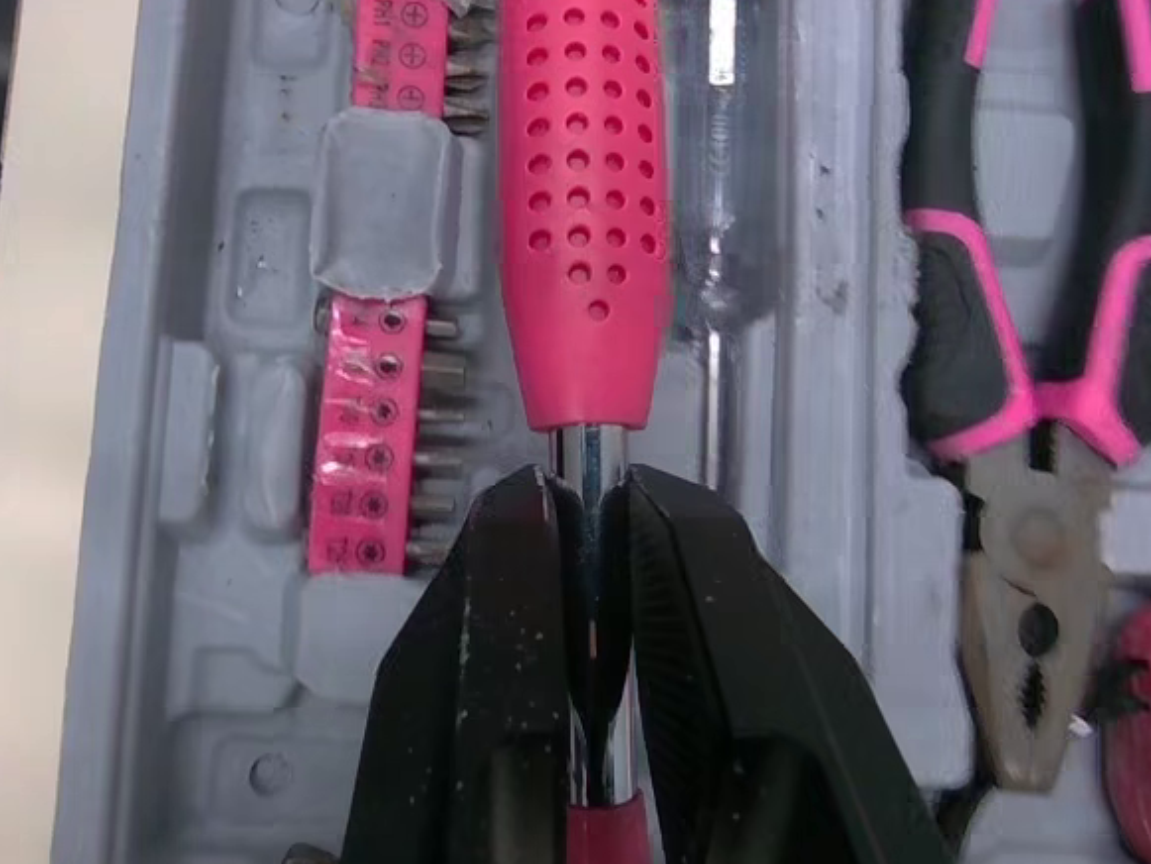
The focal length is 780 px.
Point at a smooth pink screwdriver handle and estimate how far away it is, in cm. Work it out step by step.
Position in the image: (581, 86)
Edge pixels: (502, 189), (666, 184)
Span in the image = sqrt((666 - 502)**2 + (189 - 184)**2) = 164 px
Actual span ~ 2.2 cm
Depth = focal length * actual span / span in the image = 780 * 2.2 / 164 = 10.5 cm
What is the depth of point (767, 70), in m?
0.137
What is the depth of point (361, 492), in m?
0.125
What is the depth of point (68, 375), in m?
0.141
